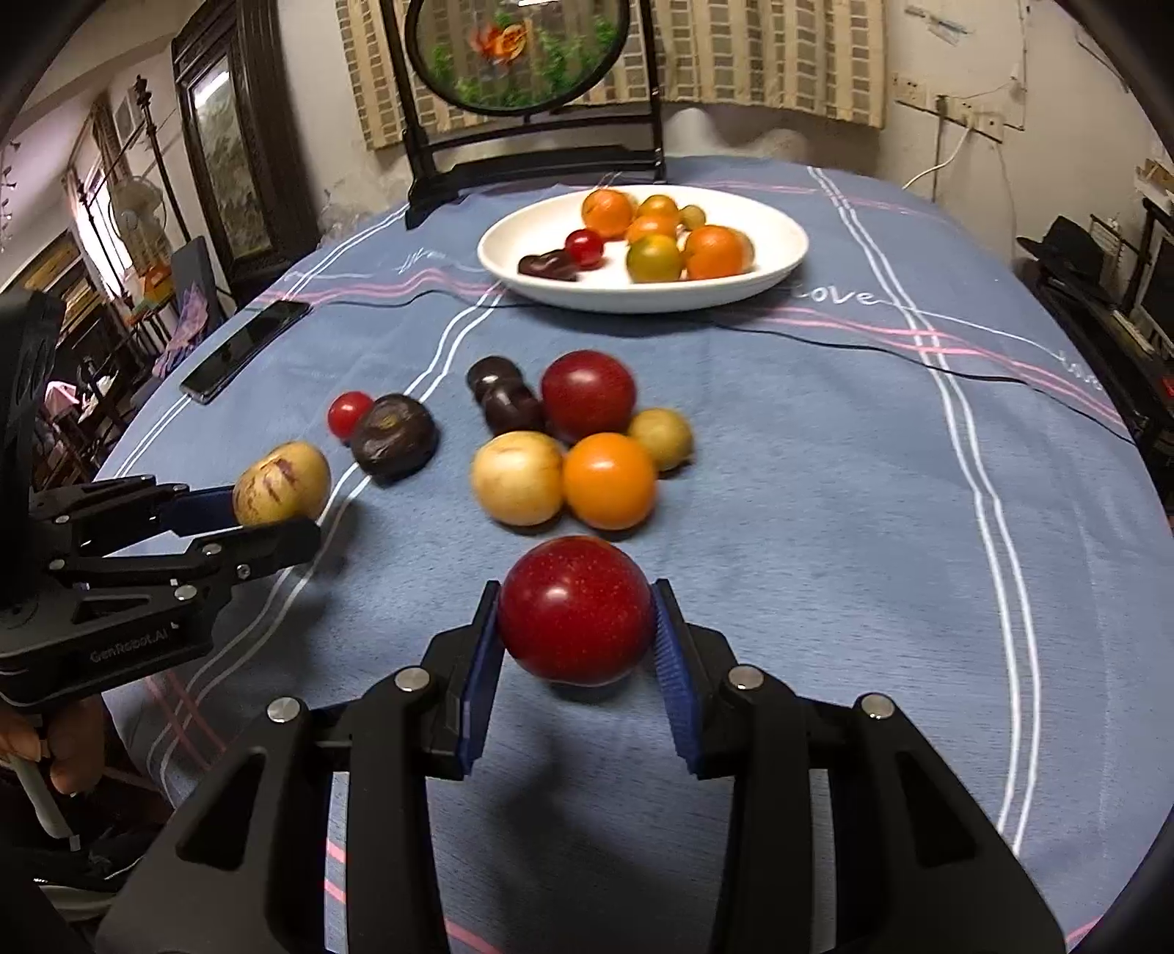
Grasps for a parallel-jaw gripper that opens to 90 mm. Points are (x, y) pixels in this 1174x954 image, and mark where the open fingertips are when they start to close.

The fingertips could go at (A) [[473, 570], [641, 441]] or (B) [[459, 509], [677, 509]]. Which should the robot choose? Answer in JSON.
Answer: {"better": "B", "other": "blocked"}

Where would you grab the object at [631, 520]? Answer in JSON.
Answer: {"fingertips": [[463, 492], [677, 511]]}

